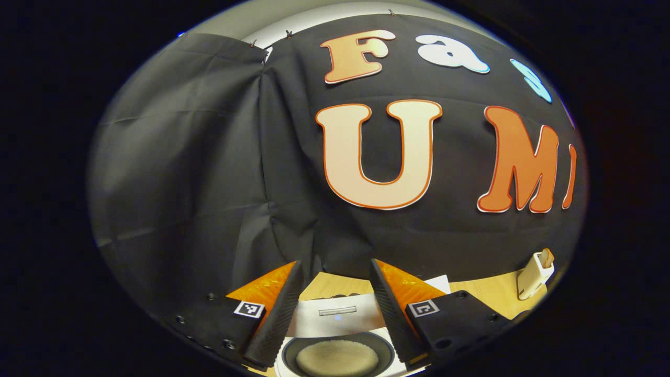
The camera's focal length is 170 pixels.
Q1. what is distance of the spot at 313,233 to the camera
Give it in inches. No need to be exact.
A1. Roughly 27 inches.

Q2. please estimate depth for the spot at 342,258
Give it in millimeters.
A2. Roughly 623 millimeters.

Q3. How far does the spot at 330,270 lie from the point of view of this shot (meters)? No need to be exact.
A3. Roughly 0.72 meters.

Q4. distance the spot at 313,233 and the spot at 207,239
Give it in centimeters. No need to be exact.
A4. Roughly 44 centimeters.

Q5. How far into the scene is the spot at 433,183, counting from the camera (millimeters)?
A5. Roughly 364 millimeters.

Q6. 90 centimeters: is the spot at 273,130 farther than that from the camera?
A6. No.

